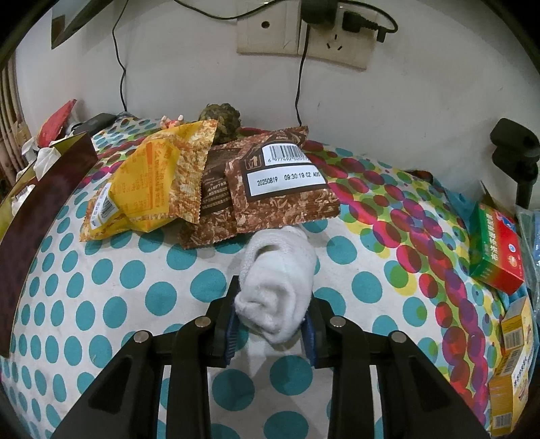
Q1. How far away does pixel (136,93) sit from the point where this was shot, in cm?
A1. Roughly 29.6 cm.

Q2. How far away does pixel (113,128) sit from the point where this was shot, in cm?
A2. Roughly 31.4 cm.

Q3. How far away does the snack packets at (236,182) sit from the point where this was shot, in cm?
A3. Roughly 13.0 cm.

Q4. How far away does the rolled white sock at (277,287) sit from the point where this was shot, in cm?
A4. Roughly 8.3 cm.

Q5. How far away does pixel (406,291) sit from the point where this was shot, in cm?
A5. Roughly 12.8 cm.

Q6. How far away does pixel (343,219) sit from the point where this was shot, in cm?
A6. Roughly 17.1 cm.

